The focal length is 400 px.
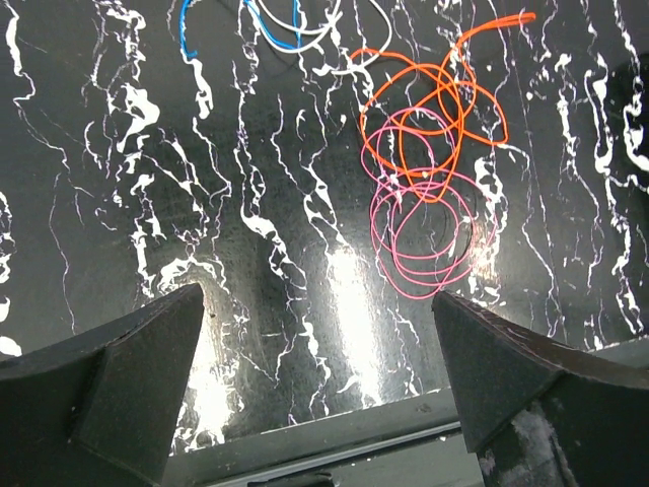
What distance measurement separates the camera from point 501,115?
378 millimetres

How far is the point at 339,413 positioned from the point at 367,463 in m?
0.050

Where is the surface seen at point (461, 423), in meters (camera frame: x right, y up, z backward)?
(0.042, -0.055, -0.123)

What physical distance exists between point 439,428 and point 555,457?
0.317 meters

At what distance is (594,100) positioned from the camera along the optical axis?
1.295 ft

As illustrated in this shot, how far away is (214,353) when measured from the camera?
0.331 m

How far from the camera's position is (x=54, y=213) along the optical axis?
31.8cm

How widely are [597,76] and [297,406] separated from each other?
0.435m

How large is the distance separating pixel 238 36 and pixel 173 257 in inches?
7.95

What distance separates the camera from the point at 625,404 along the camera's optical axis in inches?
2.32

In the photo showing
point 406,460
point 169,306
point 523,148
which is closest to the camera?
point 169,306

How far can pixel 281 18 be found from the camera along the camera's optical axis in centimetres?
35.3

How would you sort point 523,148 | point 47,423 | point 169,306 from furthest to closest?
point 523,148, point 169,306, point 47,423

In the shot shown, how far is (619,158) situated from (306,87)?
12.64 inches

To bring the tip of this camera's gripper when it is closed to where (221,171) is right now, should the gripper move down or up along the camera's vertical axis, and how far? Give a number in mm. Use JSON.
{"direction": "up", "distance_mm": 84}

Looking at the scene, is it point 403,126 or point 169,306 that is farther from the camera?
point 403,126

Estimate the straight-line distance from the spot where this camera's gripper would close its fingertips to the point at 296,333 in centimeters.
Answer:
20.1

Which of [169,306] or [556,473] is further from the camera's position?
[169,306]

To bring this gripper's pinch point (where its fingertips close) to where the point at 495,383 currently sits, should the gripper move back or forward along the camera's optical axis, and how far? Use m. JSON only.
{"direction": "back", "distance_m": 0.049}

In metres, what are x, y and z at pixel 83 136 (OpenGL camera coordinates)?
(-0.201, 0.092, -0.324)

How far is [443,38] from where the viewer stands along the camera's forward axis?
37.4 cm

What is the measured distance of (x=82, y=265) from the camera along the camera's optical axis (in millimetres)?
319

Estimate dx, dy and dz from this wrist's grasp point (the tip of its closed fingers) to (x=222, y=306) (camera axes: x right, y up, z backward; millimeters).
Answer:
(-85, -31, -185)

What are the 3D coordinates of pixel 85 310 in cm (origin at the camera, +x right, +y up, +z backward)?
(-19.5, -5.2, -31.8)

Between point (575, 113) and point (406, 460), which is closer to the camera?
point (406, 460)

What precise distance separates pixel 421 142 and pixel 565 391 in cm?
32.1

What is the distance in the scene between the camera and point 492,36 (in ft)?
1.253
